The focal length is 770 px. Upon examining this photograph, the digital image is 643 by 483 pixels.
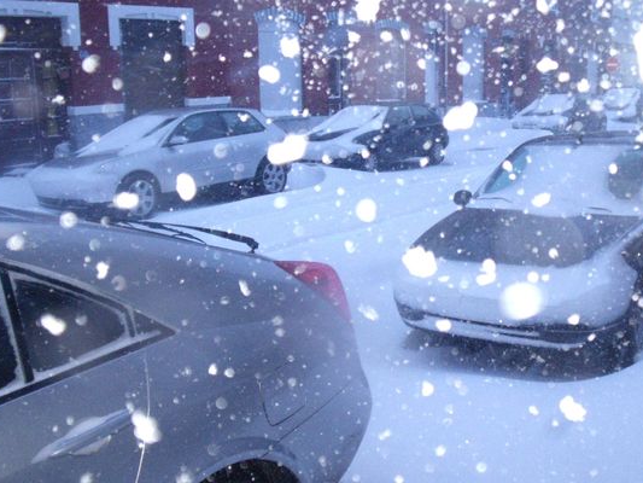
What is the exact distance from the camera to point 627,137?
6.35 m

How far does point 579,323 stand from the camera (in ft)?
15.5

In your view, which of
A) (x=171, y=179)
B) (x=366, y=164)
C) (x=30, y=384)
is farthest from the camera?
(x=366, y=164)

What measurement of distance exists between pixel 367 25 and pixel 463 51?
675 cm

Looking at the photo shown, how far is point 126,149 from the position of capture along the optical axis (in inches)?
469

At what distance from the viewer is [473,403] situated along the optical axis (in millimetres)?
4564

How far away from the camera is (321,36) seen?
2252 centimetres

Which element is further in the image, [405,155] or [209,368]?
[405,155]

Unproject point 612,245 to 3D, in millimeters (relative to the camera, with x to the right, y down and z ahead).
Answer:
(1913, 28, 5057)

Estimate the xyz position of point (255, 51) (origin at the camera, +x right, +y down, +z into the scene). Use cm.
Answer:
(-176, -505, 2051)

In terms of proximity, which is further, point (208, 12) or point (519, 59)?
point (519, 59)

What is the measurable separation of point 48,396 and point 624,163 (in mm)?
5122

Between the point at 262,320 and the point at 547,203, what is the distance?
142 inches

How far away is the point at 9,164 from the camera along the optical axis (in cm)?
1591

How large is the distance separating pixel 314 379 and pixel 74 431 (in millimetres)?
987

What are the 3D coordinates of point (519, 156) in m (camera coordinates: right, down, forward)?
(1.67, -0.72, 6.51)

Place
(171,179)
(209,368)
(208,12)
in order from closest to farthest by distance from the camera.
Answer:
(209,368), (171,179), (208,12)

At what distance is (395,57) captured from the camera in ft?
84.6

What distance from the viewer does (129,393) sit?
218cm

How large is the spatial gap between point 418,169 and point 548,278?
12279 mm

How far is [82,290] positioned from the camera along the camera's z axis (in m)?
2.24

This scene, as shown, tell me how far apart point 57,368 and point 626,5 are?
1804 inches
